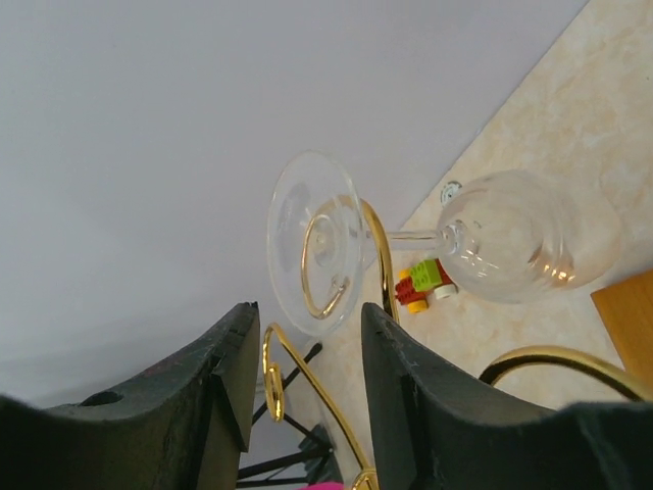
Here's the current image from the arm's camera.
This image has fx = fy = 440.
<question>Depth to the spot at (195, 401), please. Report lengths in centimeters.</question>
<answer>The camera's distance to the spot at (195, 401) comes out to 7.1 centimetres.</answer>
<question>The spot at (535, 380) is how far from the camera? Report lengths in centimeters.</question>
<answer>The spot at (535, 380) is at a depth of 47.2 centimetres.</answer>
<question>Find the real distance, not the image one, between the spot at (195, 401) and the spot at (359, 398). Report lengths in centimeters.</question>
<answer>Measured in 3D, the distance from the spot at (195, 401) to the spot at (359, 398) is 77.1 centimetres.</answer>
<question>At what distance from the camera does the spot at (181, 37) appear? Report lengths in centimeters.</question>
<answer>The camera depth at the spot at (181, 37) is 33.3 centimetres.</answer>
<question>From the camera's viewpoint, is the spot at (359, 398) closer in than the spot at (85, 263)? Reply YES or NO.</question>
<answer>NO</answer>
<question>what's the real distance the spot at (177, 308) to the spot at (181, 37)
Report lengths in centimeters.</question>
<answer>The estimated distance from the spot at (181, 37) to the spot at (177, 308) is 46.2 centimetres.</answer>
